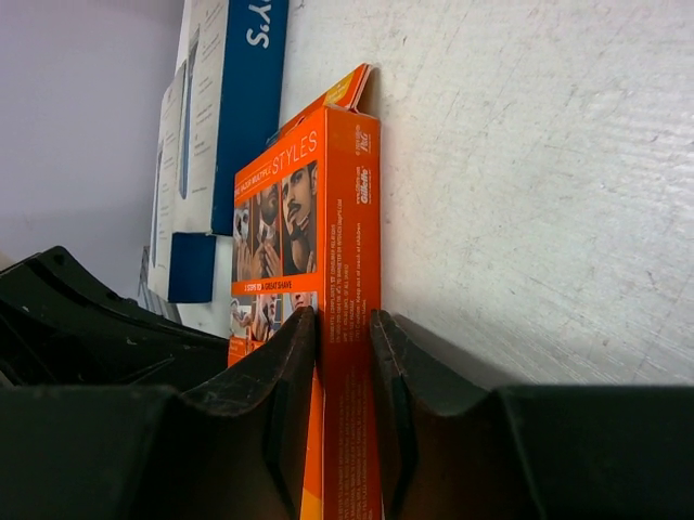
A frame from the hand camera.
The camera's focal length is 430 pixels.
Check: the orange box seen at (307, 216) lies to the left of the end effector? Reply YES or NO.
YES.
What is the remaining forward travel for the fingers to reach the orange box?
It's 0.028m.
